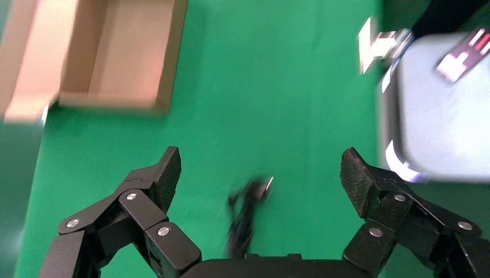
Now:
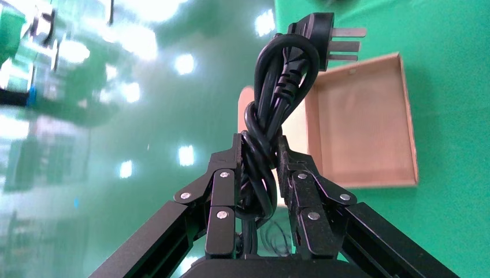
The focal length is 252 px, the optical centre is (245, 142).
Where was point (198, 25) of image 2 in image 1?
out of view
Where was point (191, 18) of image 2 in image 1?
out of view
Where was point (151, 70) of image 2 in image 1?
out of view
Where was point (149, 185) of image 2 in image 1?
out of view
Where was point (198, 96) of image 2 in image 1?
out of view
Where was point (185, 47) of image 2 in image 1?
out of view
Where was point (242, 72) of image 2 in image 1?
out of view
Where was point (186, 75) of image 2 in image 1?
out of view
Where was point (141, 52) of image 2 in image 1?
out of view
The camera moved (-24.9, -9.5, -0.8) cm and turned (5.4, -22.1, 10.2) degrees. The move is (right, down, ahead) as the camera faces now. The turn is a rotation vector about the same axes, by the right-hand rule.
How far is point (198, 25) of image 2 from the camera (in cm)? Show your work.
In image 1: out of view, so can't triangulate
Depth ~ 79.3 cm
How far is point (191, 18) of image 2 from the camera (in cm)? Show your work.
In image 1: out of view, so can't triangulate
Depth ~ 81.5 cm
